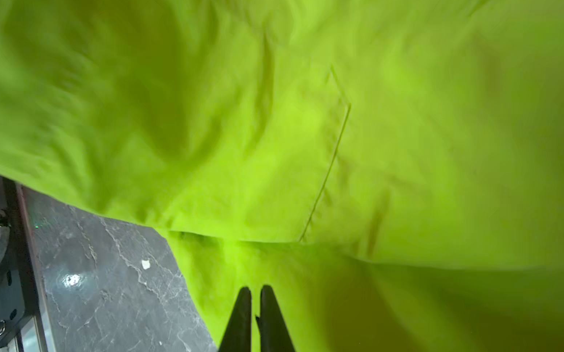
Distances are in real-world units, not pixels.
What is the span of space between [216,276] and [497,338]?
13.8 centimetres

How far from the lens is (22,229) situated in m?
0.230

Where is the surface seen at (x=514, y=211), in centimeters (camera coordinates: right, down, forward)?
(9.9, 1.4, 12.0)

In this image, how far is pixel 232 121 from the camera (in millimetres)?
129

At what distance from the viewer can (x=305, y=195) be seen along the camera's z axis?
13.2cm

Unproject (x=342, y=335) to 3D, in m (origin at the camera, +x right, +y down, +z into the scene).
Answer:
(0.029, 0.073, 0.130)

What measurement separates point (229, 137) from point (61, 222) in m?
0.226

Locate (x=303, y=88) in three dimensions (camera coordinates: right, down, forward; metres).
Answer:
(0.010, -0.044, 0.130)

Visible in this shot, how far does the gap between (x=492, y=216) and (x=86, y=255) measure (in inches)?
11.32

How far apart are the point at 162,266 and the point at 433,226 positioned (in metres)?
0.178

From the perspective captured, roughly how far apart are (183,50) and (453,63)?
129mm

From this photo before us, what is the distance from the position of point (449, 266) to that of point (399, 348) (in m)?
0.043

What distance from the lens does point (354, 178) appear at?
0.428ft

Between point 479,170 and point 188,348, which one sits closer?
point 479,170

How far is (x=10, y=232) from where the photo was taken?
0.730ft

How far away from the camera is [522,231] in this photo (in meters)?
0.120

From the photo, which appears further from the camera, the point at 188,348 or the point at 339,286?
the point at 188,348

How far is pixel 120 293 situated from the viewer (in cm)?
18.8

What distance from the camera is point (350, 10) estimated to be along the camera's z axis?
12.6 cm

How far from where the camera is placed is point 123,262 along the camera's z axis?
19.3cm
